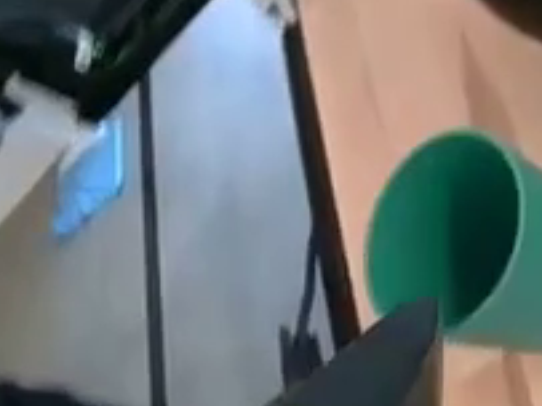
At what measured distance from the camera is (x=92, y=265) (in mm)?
2910

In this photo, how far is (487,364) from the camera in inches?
15.78

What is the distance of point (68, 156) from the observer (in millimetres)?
3351

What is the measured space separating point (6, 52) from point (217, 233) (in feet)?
5.15

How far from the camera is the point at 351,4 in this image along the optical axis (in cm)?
58.5

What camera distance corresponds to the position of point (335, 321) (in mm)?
501

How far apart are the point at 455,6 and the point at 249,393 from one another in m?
1.64

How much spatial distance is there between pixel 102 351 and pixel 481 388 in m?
2.37

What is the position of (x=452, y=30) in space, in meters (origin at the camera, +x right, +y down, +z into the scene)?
(0.105, -0.100, 0.491)

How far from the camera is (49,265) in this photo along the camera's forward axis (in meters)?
3.20

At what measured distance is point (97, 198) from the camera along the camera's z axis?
3.05 metres

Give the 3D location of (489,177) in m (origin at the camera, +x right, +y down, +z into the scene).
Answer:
(0.085, -0.010, 0.327)

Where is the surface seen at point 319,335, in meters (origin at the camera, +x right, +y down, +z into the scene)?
(0.029, 0.074, 0.498)

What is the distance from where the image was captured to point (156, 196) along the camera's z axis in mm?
2696

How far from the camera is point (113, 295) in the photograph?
2.73 m

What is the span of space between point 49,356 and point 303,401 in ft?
9.87
